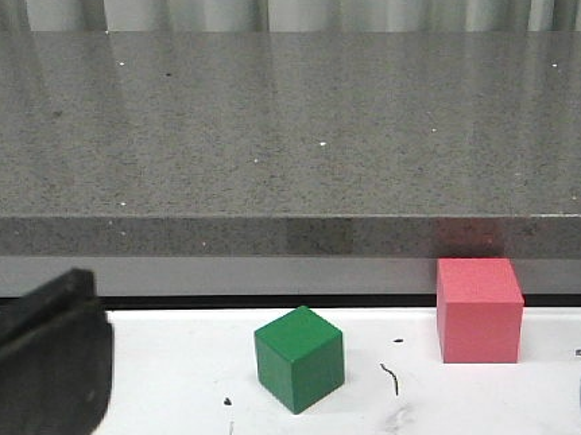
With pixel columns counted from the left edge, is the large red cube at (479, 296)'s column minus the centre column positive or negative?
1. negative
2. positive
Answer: 2
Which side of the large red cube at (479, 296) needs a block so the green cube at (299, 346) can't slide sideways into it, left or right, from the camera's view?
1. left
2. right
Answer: 1
